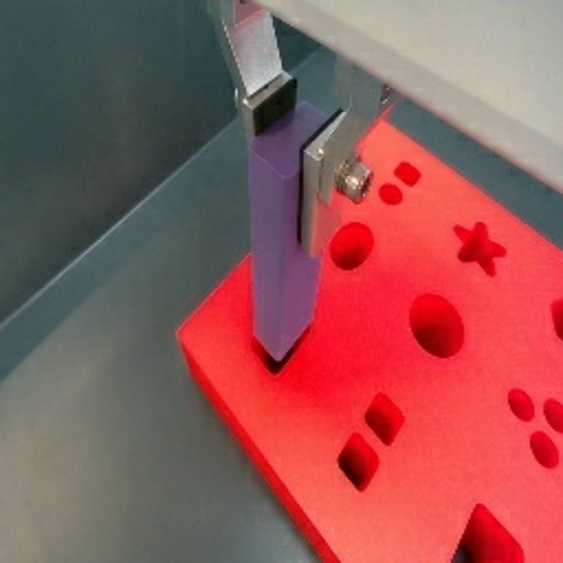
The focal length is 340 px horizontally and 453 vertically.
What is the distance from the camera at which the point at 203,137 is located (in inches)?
13.90

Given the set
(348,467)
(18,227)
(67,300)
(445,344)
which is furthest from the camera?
(67,300)

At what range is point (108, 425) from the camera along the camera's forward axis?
0.236 m

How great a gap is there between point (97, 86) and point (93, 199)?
0.222 ft

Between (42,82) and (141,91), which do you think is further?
(141,91)

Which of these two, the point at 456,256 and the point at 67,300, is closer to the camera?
the point at 456,256

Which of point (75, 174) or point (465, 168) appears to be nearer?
point (75, 174)

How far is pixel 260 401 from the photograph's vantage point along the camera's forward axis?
0.645ft

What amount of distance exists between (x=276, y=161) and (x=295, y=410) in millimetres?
114

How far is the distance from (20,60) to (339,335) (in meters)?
0.252

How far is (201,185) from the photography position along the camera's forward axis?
0.334 m

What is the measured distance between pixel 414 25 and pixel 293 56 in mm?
382

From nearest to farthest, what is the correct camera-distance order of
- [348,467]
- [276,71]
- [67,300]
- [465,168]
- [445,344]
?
[276,71]
[348,467]
[445,344]
[67,300]
[465,168]

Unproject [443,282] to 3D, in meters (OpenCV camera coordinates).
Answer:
(0.115, 0.001, 0.233)

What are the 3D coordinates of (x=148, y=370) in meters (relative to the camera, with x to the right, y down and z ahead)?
(-0.094, 0.050, 0.254)

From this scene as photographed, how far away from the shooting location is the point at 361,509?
6.86 inches

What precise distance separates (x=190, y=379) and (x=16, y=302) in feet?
0.491

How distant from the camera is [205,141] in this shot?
1.169 ft

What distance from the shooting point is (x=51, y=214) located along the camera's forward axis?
0.269m

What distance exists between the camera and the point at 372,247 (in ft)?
0.803

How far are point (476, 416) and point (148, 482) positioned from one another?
20.3 cm

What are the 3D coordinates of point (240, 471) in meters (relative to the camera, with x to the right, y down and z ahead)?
(-0.023, 0.095, 0.226)

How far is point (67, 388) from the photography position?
9.70 inches
